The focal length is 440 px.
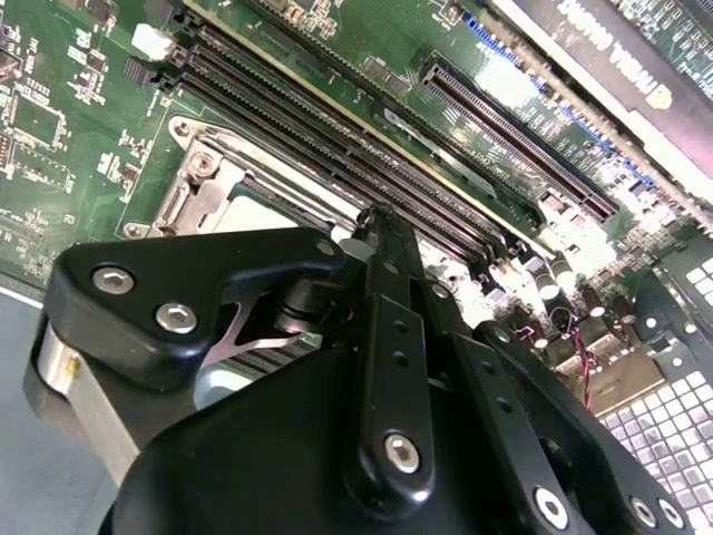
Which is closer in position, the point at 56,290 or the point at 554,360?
the point at 56,290

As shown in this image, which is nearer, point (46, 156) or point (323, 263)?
point (323, 263)

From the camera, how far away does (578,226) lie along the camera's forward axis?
0.18 meters

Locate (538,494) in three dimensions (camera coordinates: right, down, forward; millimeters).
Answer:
(28, 35, 67)

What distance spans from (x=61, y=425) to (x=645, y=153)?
12.7 cm

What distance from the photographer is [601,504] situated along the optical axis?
0.08 m

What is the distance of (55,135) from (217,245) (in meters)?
0.12

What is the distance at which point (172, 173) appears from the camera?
17.2cm

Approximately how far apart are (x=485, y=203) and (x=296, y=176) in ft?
0.23

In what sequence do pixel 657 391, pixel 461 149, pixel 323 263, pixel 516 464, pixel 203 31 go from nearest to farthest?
1. pixel 516 464
2. pixel 323 263
3. pixel 203 31
4. pixel 461 149
5. pixel 657 391

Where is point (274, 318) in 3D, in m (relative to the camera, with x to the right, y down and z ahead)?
(-0.020, 0.014, 0.112)

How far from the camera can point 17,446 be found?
0.17 metres

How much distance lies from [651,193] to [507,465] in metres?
0.15

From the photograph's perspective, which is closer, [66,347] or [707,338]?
[66,347]

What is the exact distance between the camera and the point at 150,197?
179 millimetres

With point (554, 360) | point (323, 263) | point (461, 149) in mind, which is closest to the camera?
point (323, 263)

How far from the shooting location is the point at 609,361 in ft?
0.68

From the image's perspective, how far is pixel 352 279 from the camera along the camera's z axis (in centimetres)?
11.9

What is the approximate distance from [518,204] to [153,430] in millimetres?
143

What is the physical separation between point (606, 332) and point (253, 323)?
16.4 cm

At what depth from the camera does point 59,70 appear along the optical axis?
149 mm

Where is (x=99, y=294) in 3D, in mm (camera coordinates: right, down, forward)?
(-41, 5, 71)

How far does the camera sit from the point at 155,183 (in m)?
0.17
